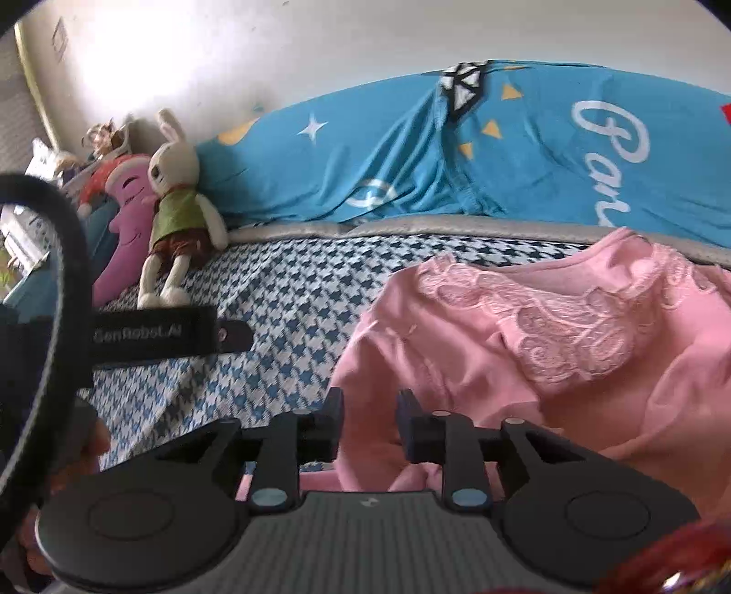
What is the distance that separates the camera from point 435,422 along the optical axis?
93 mm

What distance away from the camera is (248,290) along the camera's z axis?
0.38 metres

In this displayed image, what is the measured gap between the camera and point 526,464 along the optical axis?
0.208 feet

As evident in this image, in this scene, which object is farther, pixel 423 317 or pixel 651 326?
pixel 423 317

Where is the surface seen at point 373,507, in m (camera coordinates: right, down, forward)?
(0.001, 0.034, 0.054)

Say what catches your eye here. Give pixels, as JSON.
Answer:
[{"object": "lace collar", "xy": [526, 346]}]

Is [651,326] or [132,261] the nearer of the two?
[651,326]

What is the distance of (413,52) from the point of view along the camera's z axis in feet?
1.12

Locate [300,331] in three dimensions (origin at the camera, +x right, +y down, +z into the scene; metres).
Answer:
(-0.063, 0.014, 0.311)

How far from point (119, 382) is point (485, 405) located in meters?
0.43

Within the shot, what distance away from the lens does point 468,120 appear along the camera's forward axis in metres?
0.30

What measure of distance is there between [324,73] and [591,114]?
0.37m

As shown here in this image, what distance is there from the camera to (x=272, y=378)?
0.918 feet

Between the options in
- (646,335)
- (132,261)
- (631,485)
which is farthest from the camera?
(132,261)

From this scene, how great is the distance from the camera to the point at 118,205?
0.57 meters

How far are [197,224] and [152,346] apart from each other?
0.44 meters

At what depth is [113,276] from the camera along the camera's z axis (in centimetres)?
51.5

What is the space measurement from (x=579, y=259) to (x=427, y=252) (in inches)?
5.90
